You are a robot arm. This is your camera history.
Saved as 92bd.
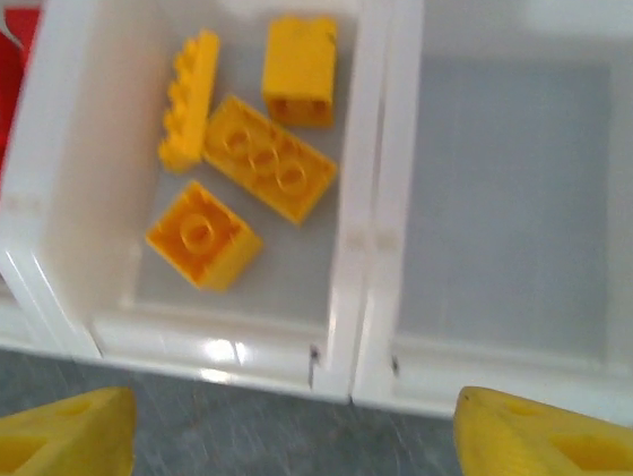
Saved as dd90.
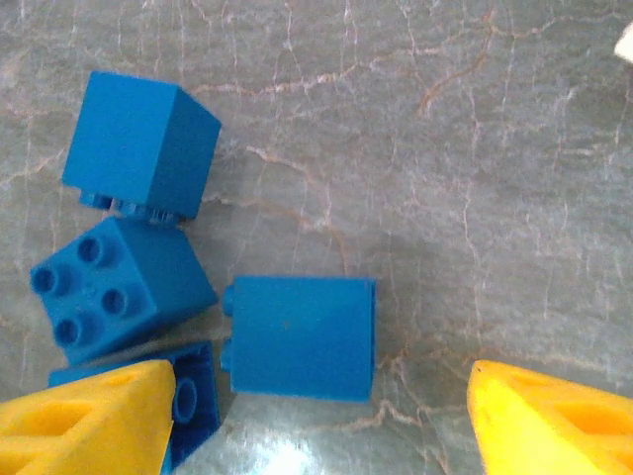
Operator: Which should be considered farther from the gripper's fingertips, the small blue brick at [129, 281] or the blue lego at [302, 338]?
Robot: The small blue brick
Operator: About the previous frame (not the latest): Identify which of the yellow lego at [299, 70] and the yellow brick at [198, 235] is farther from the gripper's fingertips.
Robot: The yellow lego
